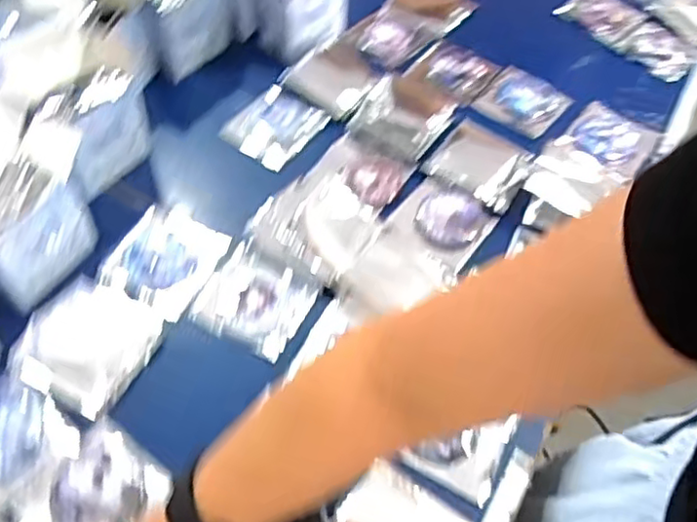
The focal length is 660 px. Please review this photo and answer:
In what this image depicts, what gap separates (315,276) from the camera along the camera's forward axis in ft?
2.101

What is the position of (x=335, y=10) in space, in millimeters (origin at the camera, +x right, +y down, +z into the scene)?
(-16, -321, 840)

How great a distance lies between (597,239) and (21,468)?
19.50 inches

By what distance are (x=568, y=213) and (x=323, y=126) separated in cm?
29.8

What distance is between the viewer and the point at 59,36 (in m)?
0.670

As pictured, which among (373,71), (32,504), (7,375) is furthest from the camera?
(373,71)

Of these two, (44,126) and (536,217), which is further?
(536,217)

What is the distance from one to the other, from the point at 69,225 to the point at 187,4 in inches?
12.68

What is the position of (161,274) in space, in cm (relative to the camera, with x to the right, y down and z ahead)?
(-18.5, 1.3, 64.9)

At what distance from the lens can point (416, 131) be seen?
0.758m

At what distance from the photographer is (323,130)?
77.9 centimetres

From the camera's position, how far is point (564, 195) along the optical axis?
0.682 metres

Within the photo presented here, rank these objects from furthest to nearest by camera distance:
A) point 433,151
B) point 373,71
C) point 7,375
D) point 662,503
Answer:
1. point 373,71
2. point 433,151
3. point 7,375
4. point 662,503

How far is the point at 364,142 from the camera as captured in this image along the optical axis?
76.2 centimetres

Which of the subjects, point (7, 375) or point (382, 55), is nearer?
point (7, 375)

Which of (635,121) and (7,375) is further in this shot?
(635,121)

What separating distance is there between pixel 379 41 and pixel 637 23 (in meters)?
0.380

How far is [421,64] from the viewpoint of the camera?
857 mm

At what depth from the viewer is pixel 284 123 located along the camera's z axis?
2.554ft

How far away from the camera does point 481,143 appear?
30.26 inches

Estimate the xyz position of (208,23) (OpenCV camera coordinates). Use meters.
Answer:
(-0.176, -0.298, 0.824)

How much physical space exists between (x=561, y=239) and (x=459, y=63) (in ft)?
2.157

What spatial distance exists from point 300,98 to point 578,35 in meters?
0.419
